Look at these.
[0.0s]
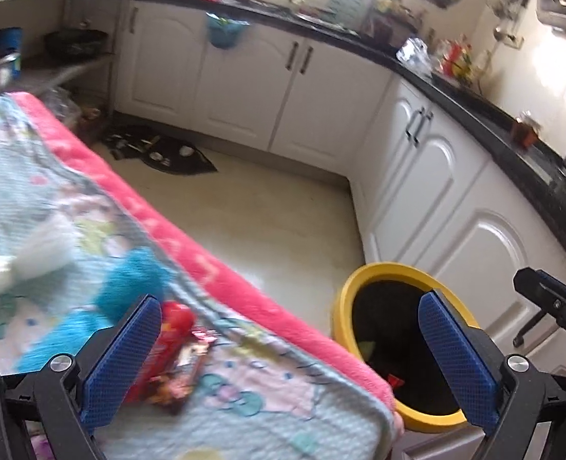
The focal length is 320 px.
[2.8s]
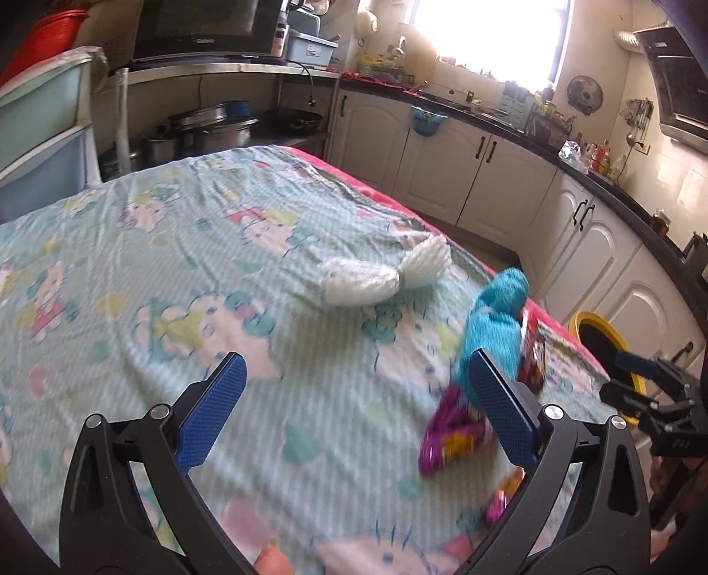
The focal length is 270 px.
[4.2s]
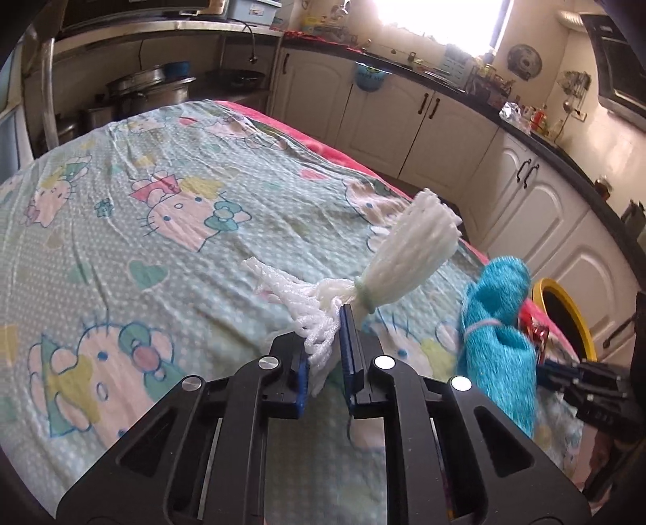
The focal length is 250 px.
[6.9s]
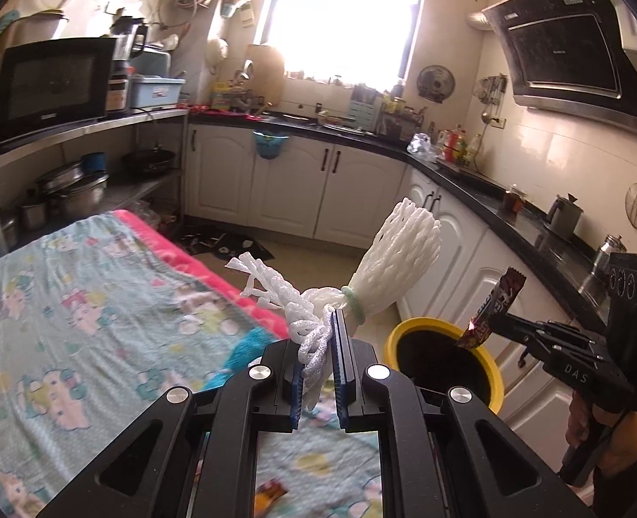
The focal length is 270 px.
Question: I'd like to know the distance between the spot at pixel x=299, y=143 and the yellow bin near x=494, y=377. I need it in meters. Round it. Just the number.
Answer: 1.3

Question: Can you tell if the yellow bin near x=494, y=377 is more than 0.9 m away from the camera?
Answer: Nope

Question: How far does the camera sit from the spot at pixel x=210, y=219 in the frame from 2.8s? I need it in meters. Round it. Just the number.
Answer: 0.3

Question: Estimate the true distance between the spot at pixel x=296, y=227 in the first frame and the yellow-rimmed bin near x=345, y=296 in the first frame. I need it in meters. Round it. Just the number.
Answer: 0.9

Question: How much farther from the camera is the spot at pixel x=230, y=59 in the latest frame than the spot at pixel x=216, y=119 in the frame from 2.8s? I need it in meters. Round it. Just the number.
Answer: 0.7

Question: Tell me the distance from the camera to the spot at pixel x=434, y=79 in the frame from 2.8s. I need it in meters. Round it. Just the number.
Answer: 1.4

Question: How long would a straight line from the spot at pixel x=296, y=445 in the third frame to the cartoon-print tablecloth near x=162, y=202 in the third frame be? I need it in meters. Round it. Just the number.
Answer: 0.2

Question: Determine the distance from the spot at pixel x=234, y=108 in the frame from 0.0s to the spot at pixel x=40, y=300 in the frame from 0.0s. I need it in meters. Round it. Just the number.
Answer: 1.3

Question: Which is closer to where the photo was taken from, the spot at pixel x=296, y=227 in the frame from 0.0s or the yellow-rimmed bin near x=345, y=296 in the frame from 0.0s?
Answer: yellow-rimmed bin near x=345, y=296 in the frame from 0.0s

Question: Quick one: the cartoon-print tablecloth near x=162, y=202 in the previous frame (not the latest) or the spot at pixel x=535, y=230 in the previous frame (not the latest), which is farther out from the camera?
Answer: spot at pixel x=535, y=230 in the previous frame (not the latest)

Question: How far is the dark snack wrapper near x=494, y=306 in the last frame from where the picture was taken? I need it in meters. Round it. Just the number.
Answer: 0.2

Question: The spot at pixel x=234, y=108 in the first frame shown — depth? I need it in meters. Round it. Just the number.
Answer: 1.4

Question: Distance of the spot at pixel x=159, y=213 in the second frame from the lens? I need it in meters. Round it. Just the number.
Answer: 0.3

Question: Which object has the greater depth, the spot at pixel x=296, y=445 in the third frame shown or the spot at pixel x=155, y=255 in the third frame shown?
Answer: spot at pixel x=155, y=255 in the third frame shown

